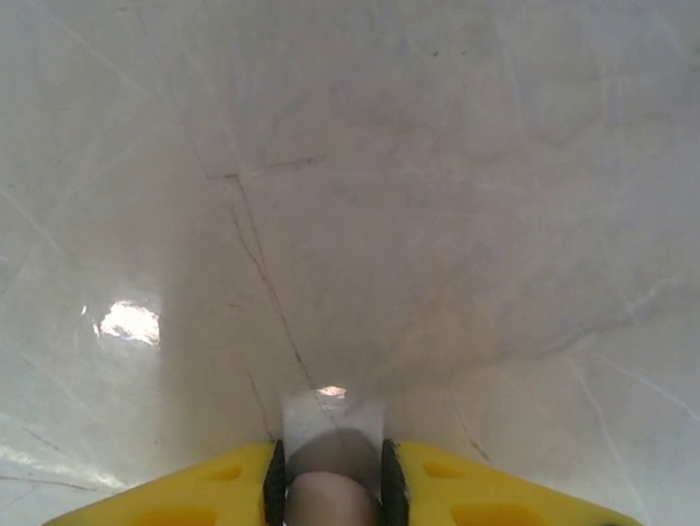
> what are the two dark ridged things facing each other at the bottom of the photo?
the gripper's fingertip pads
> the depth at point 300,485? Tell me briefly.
Depth: 9.1 cm.
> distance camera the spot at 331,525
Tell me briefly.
Maybe 8.7 cm.
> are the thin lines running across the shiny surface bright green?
no, the lines are brownish and whitish, not green.
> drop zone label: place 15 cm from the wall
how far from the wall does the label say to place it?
15 cm
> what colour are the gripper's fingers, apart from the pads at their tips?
yellow
